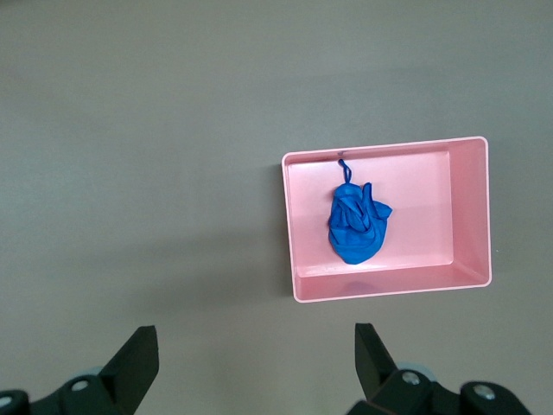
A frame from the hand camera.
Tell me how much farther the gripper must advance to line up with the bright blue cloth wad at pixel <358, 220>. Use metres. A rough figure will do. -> The bright blue cloth wad at pixel <358, 220>: 0.41 m.
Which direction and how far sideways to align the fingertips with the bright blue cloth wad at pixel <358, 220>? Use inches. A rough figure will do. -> 6 in right, more or less.
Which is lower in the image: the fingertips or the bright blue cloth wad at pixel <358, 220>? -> In the image, the fingertips appear lower than the bright blue cloth wad at pixel <358, 220>.
